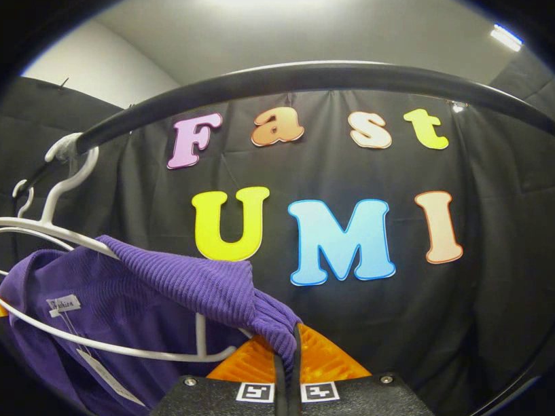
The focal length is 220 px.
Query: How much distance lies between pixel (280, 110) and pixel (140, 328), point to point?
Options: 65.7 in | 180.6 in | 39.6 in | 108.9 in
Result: 39.6 in
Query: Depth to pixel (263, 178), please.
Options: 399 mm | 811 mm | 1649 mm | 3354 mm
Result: 811 mm
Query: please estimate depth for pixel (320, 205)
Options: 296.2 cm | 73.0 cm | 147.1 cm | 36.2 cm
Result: 73.0 cm
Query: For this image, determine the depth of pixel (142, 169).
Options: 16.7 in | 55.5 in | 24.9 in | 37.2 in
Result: 37.2 in
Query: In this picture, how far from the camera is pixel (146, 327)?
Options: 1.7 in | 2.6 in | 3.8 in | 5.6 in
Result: 5.6 in
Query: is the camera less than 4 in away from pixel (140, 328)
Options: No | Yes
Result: No
